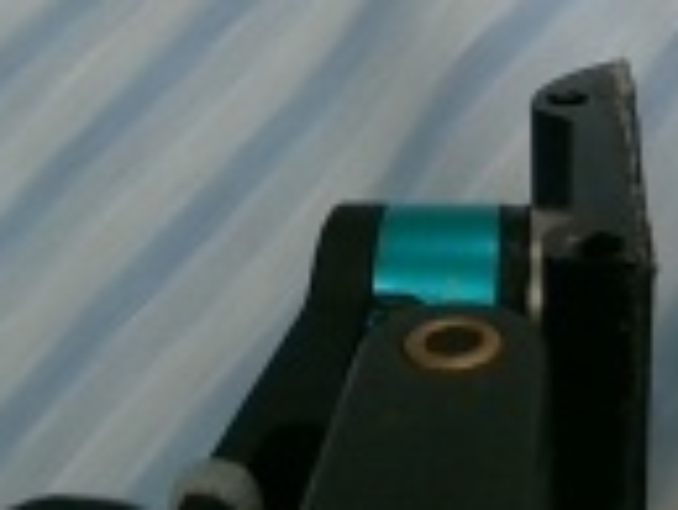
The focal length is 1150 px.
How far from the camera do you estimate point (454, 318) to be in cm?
7.3

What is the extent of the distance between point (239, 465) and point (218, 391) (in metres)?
0.07

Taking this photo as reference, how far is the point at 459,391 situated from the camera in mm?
65

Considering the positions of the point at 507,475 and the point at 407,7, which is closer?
the point at 507,475

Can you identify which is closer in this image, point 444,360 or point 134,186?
point 444,360

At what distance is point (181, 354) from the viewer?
0.14 meters

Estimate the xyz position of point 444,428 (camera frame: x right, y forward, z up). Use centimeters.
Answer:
(0.6, 6.3, -0.9)

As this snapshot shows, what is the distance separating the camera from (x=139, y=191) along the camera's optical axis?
14.9 centimetres

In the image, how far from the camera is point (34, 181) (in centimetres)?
15.3

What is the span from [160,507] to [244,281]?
0.087 ft

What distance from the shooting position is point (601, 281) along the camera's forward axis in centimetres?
7.4

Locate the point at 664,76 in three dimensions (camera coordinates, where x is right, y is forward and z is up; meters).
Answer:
(0.041, 0.139, 0.022)

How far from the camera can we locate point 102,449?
0.14 metres

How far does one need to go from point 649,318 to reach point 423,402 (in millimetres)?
19

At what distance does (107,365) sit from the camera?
0.460 feet

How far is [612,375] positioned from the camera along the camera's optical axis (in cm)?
7.6

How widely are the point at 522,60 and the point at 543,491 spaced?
9.1 centimetres

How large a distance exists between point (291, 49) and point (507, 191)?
38mm

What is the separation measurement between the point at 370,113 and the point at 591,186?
0.07 m

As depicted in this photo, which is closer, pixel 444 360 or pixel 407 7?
pixel 444 360

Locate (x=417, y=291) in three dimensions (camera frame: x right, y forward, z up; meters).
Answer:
(0.006, 0.082, -0.003)
